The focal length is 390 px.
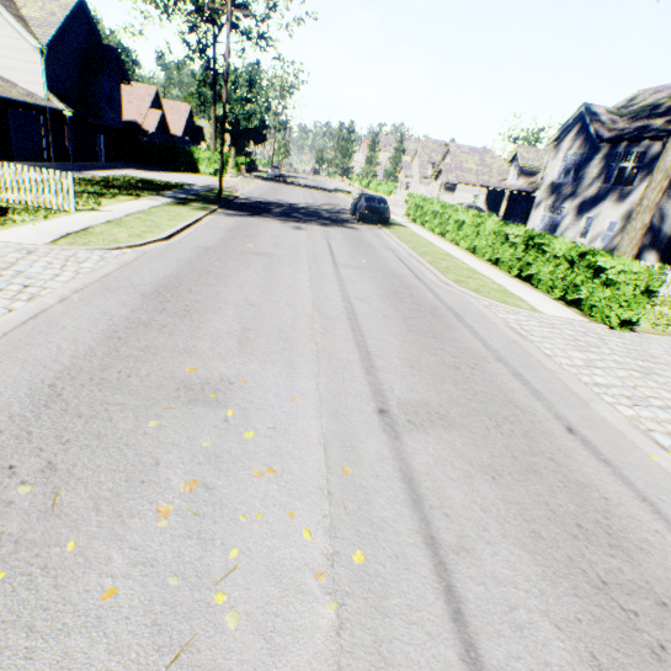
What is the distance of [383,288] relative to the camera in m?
10.7

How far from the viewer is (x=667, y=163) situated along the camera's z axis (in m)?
13.8

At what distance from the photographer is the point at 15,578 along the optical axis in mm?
2579

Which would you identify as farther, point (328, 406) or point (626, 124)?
point (626, 124)

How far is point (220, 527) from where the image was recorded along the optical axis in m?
3.21

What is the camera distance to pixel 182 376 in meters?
5.14

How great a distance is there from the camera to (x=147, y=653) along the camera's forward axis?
2347 millimetres

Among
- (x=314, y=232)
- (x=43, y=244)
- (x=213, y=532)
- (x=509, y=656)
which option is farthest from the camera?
(x=314, y=232)

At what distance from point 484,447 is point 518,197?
36924 mm

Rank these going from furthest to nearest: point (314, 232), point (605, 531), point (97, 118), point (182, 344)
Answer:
point (97, 118), point (314, 232), point (182, 344), point (605, 531)

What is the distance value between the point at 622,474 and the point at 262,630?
450 cm

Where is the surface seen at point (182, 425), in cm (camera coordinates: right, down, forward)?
(-167, 97, 426)

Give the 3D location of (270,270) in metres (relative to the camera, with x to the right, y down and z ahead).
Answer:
(-1.78, -1.78, 10.58)

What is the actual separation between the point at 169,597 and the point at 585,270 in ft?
41.3

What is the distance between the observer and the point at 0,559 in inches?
105

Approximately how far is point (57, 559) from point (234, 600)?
1282 mm

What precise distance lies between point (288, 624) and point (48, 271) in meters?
8.06

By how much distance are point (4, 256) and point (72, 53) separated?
2993cm

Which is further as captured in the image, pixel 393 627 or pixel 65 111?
pixel 65 111

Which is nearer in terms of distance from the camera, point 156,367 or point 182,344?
point 156,367

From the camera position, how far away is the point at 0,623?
2.34 m

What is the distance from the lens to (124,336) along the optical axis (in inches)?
229

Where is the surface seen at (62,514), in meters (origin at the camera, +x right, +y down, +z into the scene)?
(-2.15, 1.40, 3.05)
